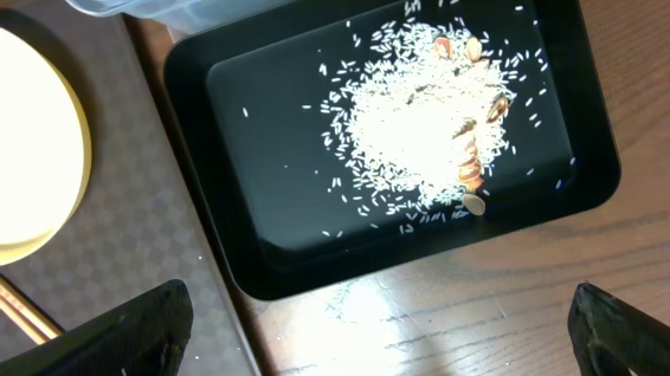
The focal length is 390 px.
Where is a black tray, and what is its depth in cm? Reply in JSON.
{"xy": [245, 64], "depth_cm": 28.9}
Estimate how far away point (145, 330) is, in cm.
7.8
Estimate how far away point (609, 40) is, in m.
0.280
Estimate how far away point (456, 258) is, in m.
0.302
